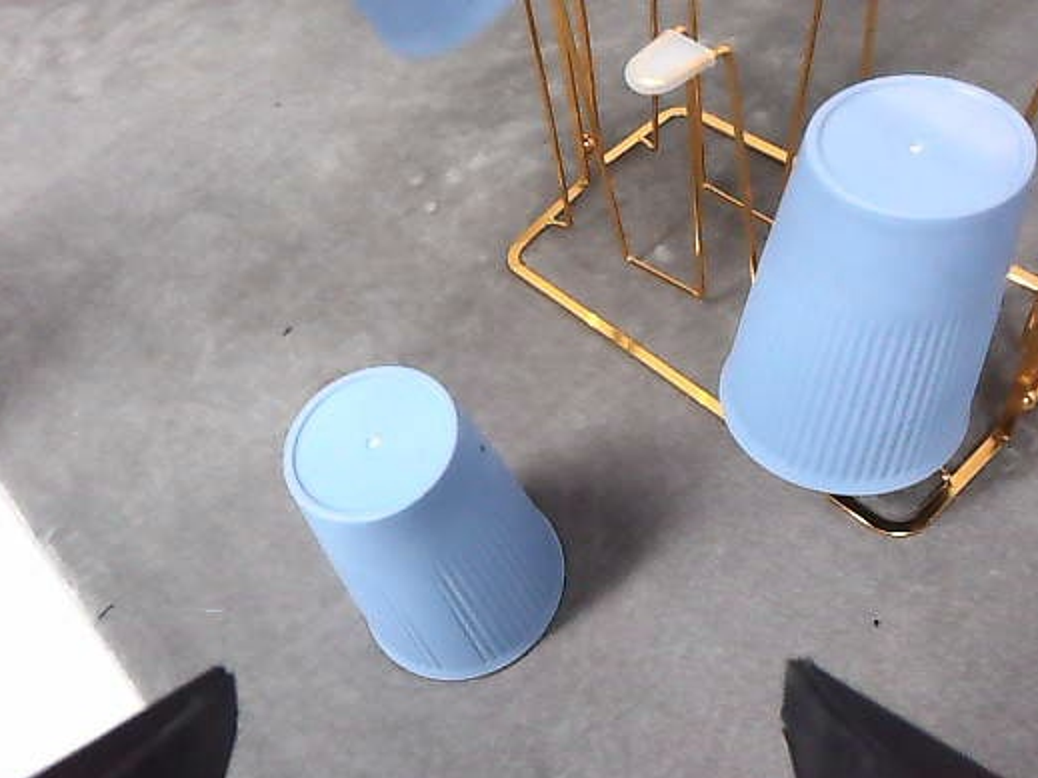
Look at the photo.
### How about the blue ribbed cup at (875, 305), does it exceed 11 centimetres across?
No.

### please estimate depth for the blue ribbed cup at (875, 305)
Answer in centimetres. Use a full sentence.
From the lens, the blue ribbed cup at (875, 305) is about 22.3 centimetres away.

